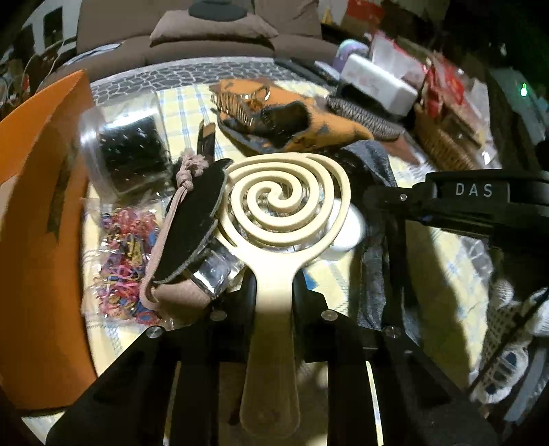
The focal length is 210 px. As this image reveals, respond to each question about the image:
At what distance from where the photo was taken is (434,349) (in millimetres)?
126

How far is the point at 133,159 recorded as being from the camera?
0.383 ft

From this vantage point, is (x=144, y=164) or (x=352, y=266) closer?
(x=144, y=164)

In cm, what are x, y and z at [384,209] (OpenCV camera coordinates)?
(8.0, -0.9, 13.6)

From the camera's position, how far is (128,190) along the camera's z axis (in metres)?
0.13

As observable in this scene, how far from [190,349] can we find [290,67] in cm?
54.5

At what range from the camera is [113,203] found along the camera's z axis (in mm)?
127

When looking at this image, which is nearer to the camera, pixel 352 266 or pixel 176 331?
pixel 176 331

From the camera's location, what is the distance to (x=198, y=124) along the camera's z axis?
0.22 m

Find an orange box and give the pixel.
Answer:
(38,220)

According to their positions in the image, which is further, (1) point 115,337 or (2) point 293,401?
(1) point 115,337

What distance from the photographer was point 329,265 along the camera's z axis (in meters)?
0.16

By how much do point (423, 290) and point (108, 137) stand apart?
0.29 m

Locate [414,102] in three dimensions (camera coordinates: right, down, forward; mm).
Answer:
(328, -276, 351)

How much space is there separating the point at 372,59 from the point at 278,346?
1.899 feet

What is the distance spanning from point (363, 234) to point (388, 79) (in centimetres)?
37.9

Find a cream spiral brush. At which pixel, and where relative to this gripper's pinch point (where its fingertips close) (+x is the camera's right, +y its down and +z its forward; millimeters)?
[287, 202], offset (9, -46, -4)

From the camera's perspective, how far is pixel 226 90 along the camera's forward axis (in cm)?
22.3

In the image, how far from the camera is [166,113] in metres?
0.23
